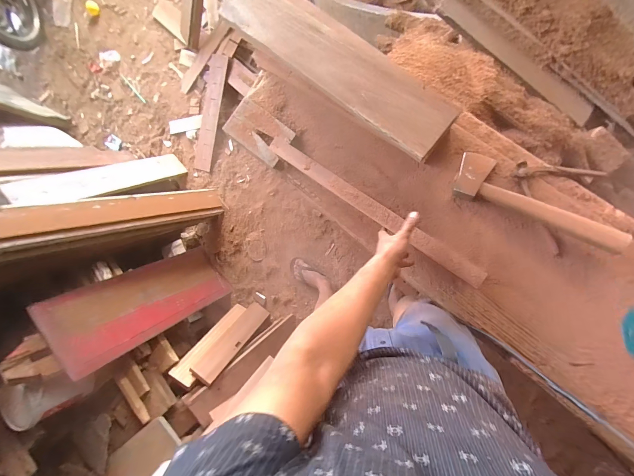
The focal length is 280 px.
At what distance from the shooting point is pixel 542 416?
1.241 meters

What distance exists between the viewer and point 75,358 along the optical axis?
93.8 cm

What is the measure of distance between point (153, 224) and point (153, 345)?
1.779 ft

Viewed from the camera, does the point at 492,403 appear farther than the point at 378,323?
No

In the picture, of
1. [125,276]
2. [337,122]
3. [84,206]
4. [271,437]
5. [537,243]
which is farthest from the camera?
[125,276]

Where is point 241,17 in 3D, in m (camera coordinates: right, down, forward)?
(-0.169, -0.491, 0.616)

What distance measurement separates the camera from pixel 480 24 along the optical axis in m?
0.753

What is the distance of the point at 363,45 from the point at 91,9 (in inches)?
78.25

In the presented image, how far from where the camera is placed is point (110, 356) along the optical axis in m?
0.992

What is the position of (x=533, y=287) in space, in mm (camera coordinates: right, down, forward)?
(507, 115, 647)

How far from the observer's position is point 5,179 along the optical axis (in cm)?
105.7

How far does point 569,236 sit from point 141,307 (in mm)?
1422

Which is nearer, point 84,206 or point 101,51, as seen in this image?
point 84,206

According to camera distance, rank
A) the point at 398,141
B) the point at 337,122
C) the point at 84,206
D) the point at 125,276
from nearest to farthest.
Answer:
the point at 398,141 < the point at 337,122 < the point at 84,206 < the point at 125,276

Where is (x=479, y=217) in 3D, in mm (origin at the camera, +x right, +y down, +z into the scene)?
(397, -50, 675)

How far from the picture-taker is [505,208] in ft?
2.167

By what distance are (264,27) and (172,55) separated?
127.8 centimetres

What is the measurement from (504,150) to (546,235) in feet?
0.736

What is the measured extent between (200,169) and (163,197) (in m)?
0.297

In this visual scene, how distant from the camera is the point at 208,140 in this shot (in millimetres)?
1497

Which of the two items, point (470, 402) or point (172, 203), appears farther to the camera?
point (172, 203)

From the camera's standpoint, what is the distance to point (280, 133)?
2.548 feet

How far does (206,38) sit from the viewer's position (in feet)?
4.646
